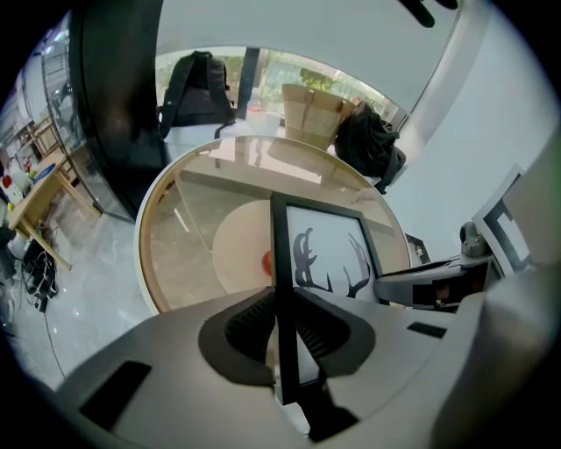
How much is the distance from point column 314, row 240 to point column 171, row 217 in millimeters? 751
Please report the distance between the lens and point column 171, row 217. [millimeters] 571
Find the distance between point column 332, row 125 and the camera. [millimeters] 508
